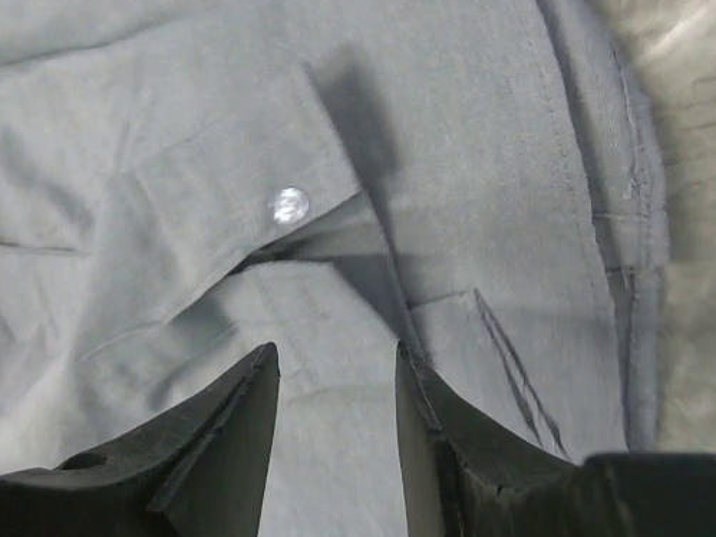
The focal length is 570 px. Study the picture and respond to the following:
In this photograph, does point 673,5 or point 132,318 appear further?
point 132,318

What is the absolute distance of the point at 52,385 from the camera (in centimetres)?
25.9

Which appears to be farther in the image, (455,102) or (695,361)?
(455,102)

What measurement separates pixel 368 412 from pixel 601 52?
0.487 ft

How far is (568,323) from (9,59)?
307mm

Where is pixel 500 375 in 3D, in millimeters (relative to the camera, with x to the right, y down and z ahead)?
(48, 36, 190)

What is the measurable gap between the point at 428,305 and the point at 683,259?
0.08 m

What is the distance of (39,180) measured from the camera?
1.024 feet

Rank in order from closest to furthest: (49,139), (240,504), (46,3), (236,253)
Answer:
(240,504), (236,253), (46,3), (49,139)

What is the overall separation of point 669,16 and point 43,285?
1.073ft

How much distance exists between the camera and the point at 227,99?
231 millimetres

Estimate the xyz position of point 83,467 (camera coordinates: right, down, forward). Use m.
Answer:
(-0.035, 0.025, 0.070)

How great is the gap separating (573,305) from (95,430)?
0.23m

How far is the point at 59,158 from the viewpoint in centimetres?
29.9

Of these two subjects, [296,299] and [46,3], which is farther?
[46,3]

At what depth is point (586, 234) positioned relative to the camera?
6.63 inches

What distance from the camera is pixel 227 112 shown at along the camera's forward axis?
23.2cm

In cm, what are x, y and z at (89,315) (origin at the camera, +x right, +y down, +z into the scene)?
(-11.0, 1.9, 22.9)

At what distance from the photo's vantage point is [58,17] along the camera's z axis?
0.27m

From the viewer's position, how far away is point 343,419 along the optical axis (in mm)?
230

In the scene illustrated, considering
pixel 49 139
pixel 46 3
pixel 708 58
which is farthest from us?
pixel 49 139

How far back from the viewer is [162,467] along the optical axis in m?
0.07
